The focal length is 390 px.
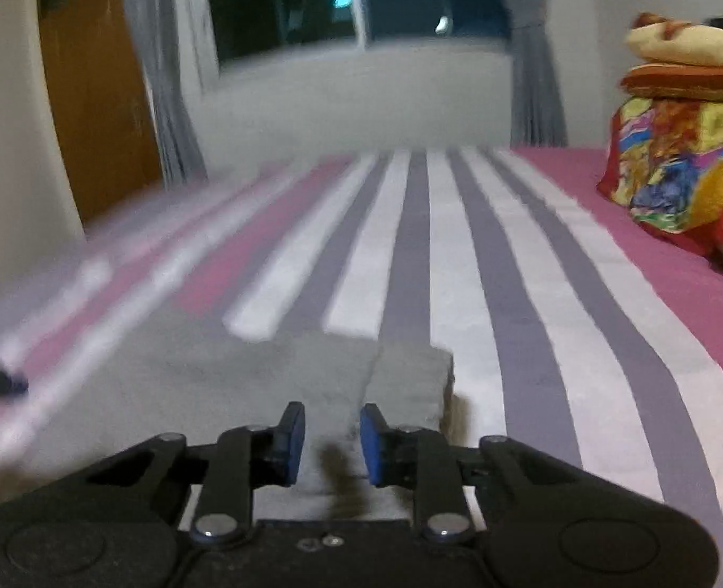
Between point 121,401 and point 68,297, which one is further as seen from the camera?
point 68,297

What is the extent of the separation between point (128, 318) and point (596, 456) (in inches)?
20.10

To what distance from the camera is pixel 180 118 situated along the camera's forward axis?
5.925ft

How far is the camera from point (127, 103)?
1.84 meters

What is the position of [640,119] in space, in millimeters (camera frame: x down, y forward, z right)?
(-360, 581, 565)

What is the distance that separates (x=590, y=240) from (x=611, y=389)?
303 mm

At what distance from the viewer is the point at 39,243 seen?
1912 mm

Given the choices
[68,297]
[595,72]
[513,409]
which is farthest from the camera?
[595,72]

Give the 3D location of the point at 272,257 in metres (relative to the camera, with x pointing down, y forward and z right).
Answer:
(-0.052, 0.539, -0.124)

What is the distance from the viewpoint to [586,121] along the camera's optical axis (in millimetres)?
1690

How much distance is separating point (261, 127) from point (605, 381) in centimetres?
205.8

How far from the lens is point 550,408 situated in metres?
0.25

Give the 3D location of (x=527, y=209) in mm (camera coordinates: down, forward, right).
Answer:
(-143, 602, 277)

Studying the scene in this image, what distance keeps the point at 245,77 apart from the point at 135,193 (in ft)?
3.35

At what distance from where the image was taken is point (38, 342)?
15.73 inches

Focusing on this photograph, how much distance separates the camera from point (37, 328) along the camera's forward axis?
0.44 metres

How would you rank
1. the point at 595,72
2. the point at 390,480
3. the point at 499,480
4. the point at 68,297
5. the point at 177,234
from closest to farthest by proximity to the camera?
the point at 499,480 → the point at 390,480 → the point at 68,297 → the point at 177,234 → the point at 595,72

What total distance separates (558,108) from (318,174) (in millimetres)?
1400

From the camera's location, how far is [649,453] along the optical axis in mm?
195

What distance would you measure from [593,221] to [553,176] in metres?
0.30

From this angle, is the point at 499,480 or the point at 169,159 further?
the point at 169,159

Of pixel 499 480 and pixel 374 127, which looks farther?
pixel 374 127

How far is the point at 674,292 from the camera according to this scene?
1.163 feet
